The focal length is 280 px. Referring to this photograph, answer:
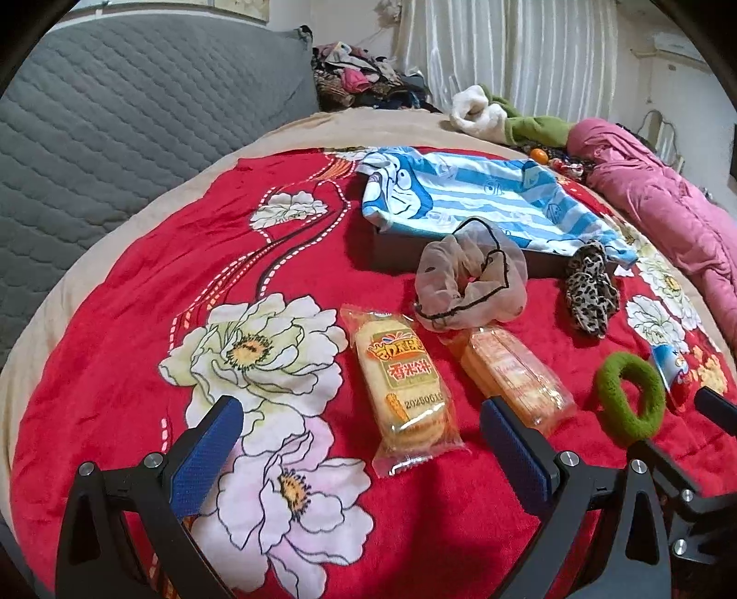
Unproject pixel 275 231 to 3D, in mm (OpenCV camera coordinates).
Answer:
(-92, -87, 277)

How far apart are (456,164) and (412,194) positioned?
0.099m

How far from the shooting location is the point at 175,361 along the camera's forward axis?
162 mm

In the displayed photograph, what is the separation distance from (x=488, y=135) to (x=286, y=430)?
110.4 centimetres

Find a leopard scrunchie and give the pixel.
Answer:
[592, 288]

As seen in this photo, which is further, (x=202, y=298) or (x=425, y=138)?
(x=425, y=138)

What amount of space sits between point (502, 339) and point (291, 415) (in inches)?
5.44

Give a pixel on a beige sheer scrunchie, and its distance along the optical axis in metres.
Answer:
(470,278), 0.205 metres

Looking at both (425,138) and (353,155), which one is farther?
(425,138)

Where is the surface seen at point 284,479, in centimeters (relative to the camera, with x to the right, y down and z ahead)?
(-4.0, 8.2, 12.3)

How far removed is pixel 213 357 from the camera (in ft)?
0.539

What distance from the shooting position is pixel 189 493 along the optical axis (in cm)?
6.0

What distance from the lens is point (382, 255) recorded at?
24.9 centimetres

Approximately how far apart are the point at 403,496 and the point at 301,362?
0.097 m

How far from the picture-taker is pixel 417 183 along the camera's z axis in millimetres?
398

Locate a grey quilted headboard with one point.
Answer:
(115, 115)

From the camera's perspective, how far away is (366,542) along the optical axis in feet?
0.337

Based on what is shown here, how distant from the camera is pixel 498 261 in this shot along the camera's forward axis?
0.193 metres

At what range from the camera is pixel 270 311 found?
20.3 centimetres

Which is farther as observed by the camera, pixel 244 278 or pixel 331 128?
pixel 331 128
